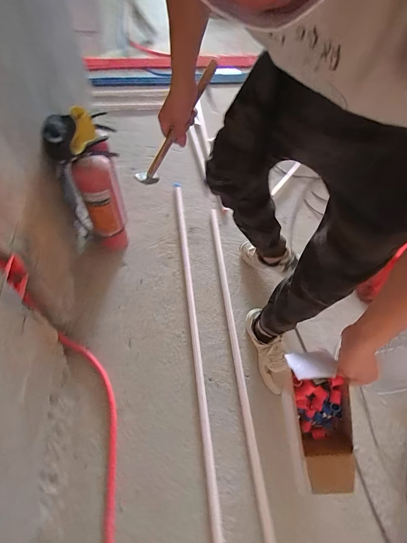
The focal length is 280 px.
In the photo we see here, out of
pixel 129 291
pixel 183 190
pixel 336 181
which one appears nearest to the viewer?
pixel 336 181

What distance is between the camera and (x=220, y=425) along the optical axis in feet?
2.883

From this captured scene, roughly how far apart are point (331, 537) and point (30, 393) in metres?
0.851

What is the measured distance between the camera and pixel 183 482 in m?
0.798

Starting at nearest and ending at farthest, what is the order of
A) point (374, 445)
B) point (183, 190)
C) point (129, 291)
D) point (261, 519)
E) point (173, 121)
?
point (173, 121)
point (261, 519)
point (374, 445)
point (129, 291)
point (183, 190)

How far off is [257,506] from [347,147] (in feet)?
2.900

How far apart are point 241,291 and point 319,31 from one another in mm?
946

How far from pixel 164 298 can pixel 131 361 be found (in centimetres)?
25.9

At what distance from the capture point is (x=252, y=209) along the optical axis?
29.47 inches

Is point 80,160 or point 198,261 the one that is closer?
point 80,160

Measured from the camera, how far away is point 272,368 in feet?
3.003

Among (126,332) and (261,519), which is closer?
(261,519)

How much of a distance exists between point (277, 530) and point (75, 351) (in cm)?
77.1

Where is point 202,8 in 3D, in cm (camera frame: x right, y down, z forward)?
(-0.1, -45.8, 49.6)

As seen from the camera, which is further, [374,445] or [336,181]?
[374,445]

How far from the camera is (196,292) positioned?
3.664 feet

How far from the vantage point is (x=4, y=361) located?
56.4 centimetres

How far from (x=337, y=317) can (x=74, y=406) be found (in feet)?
3.056

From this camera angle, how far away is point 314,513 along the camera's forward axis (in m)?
0.778

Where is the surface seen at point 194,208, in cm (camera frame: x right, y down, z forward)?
(-4.3, -30.9, 140.5)

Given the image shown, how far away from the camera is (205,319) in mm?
1062

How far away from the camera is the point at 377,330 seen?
1.458 feet

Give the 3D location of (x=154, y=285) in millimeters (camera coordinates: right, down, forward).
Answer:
(-193, 57, 1128)
